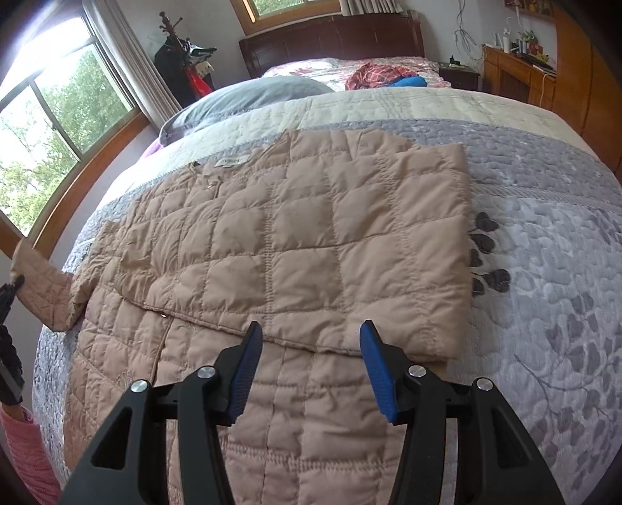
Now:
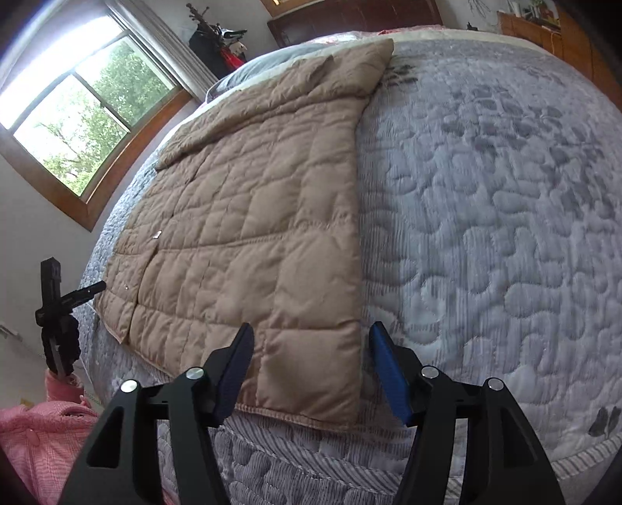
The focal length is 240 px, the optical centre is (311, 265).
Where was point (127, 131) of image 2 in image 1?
[77, 160]
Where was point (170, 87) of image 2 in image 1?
[128, 109]
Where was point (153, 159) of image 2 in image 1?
[94, 228]
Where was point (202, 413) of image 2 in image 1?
on the gripper
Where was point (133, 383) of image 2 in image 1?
on the gripper
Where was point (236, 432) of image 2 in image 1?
out of view
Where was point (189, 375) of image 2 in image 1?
on the gripper
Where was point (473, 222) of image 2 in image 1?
out of view
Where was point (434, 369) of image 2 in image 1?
on the gripper
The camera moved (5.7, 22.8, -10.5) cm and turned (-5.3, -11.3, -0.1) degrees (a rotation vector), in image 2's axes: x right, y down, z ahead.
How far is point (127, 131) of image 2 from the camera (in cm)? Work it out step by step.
In image 1: (77, 160)
Lens distortion: too large to triangulate
Depth ~ 118.5 cm
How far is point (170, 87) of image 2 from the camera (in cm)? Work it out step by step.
In image 1: (128, 109)
Lens distortion: too large to triangulate
Depth ~ 141.5 cm
